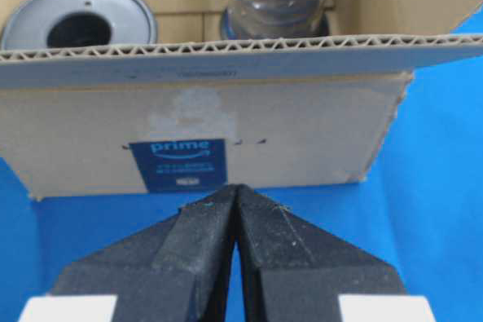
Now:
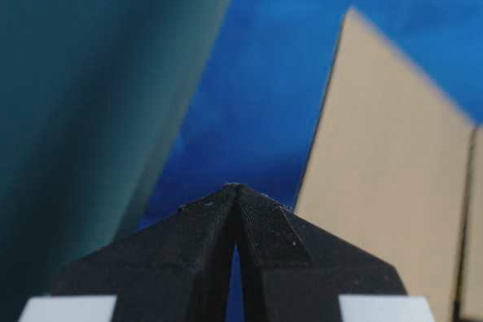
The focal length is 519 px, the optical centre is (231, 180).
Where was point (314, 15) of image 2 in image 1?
out of view
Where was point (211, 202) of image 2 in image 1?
on the gripper
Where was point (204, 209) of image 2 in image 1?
on the gripper
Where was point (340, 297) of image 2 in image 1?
on the gripper
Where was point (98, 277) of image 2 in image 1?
on the gripper
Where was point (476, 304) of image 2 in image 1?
out of view
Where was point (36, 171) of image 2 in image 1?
out of view
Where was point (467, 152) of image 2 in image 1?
out of view
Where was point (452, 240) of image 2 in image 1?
out of view
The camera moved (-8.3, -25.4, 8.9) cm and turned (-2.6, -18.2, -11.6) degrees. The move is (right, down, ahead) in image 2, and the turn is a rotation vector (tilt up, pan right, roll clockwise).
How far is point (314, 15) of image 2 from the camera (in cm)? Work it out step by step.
Match in image 1: out of view, so can't triangulate
Depth ≈ 46.7 cm
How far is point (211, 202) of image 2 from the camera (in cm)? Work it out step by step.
Match in image 1: it moves with the camera, so can't triangulate
Depth ≈ 12.7 cm
